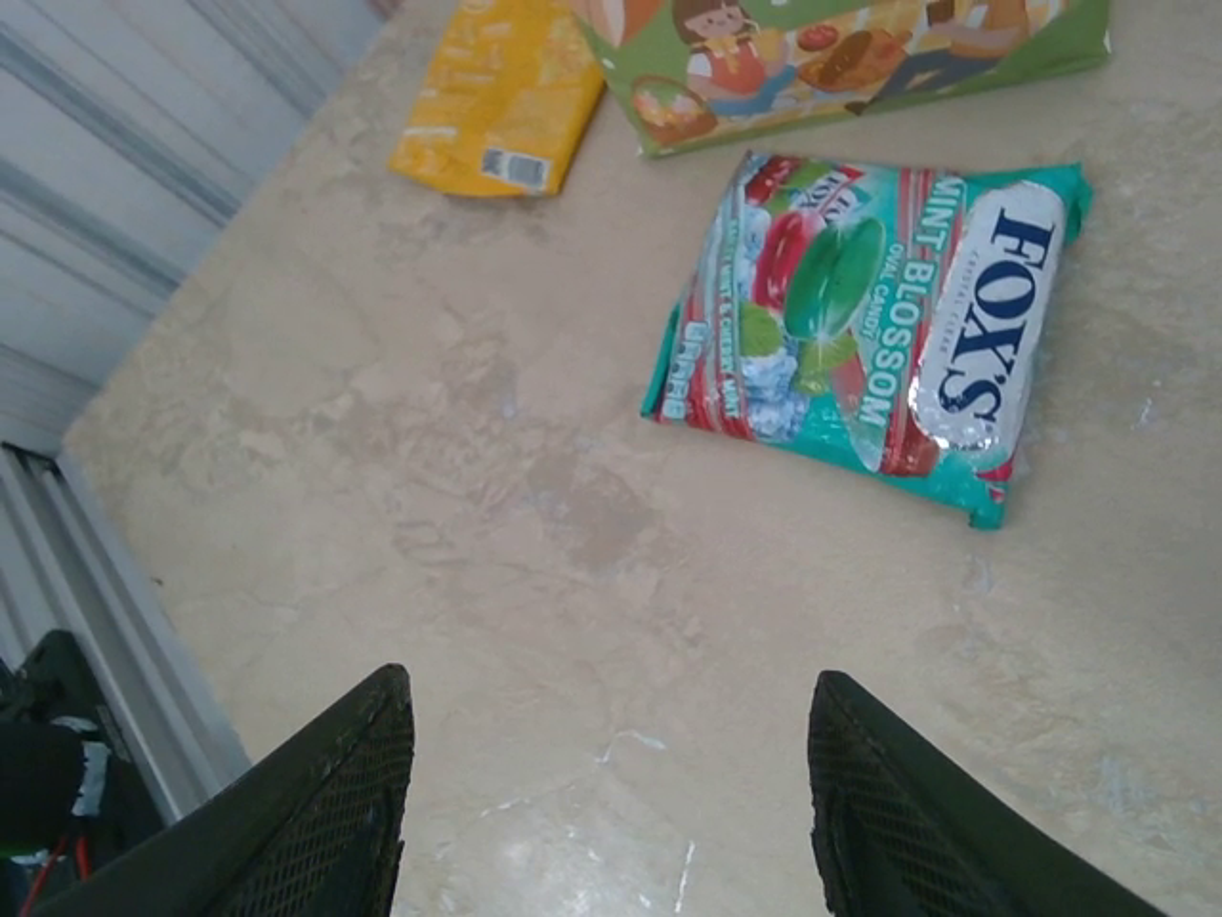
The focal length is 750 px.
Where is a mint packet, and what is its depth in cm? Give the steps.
Position in the image: (869, 325)
Opposite edges: (704, 244), (1038, 348)
Size in pixels = √((1038 − 704)² + (348 − 244)²) = 350 px
Real size ≈ 13.7 cm
Depth = focal length × real size / size in pixels = 750 × 13.7 / 350 = 29.4 cm
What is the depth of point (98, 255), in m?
0.571
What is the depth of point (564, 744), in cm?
29.8
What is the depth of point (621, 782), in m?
0.283
